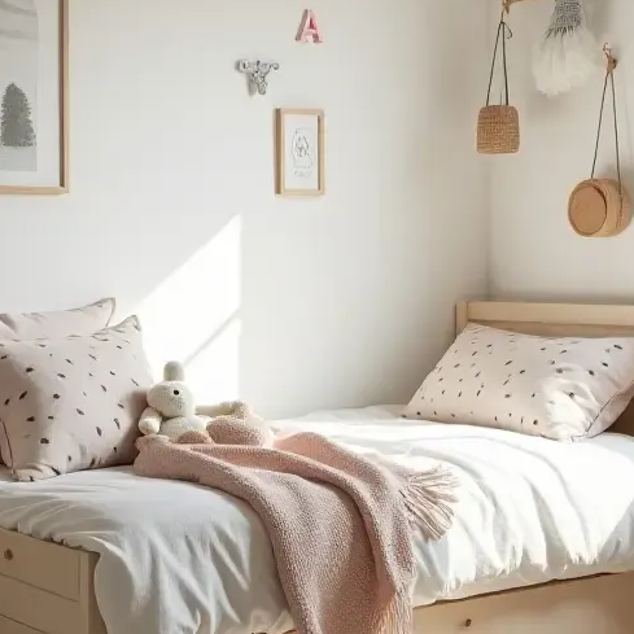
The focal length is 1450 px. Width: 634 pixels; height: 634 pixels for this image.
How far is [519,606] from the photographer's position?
10.6 feet

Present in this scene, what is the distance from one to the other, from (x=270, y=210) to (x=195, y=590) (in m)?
1.61

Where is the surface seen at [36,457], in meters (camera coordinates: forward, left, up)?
(3.11, 0.60, -0.30)

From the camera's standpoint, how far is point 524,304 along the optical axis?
4.23 m

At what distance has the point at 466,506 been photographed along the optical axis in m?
3.08

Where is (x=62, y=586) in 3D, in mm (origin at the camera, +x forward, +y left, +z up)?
(2622, 455, -481)

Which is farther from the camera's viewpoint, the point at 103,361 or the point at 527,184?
the point at 527,184

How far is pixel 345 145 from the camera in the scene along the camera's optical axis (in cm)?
416

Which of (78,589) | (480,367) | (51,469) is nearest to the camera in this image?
(78,589)

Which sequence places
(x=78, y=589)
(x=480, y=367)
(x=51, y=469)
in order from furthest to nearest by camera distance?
(x=480, y=367) → (x=51, y=469) → (x=78, y=589)

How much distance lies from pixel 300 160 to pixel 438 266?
2.00 ft

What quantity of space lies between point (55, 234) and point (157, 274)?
0.32 meters

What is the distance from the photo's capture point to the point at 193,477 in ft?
9.72

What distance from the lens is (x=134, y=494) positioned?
2775 mm

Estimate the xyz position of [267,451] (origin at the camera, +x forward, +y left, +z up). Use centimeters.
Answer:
(306, 10, -28)

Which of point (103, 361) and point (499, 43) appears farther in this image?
point (499, 43)

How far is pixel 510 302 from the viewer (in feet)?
14.1

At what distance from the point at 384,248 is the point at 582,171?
61cm

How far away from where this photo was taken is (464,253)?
446cm

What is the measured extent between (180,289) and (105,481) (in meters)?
0.98

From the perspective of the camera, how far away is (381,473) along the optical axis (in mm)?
2971

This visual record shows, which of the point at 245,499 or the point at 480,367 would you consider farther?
the point at 480,367

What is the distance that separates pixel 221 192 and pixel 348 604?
143cm
